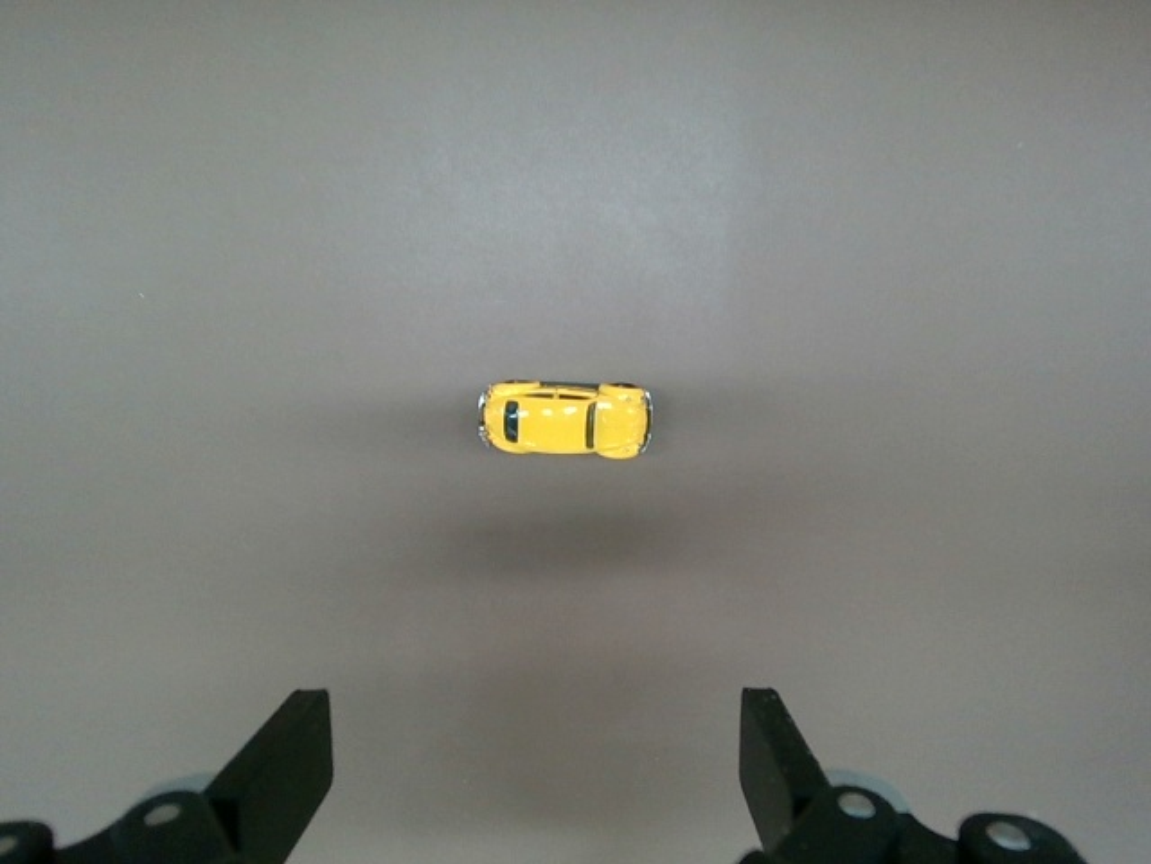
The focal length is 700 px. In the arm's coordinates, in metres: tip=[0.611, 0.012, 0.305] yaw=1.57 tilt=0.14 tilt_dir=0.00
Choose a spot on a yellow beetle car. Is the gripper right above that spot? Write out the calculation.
Yellow beetle car: pixel (526, 414)
Where the gripper would land: (564, 436)
Offset right in the picture ≈ -0.023 m
Offset up in the picture ≈ 0.014 m
Picture right, in the arm's axes = (cos(yaw), sin(yaw)) = (cos(1.57), sin(1.57)) = (0.001, 1.000)
Picture up, in the arm's axes = (-sin(yaw), cos(yaw)) = (-1.000, 0.001)
Move = offset right × picture right + offset up × picture up = -0.023 × (0.001, 1.000) + 0.014 × (-1.000, 0.001) = (-0.014, -0.023) m
Goal = tip + move = (0.611, 0.012) + (-0.014, -0.023) = (0.597, -0.011) m
Distance to move = √((-0.014)² + (-0.023)²) = 0.027 m
Lined up (within 0.02 m)? 0.027 ≥ 0.02, so no
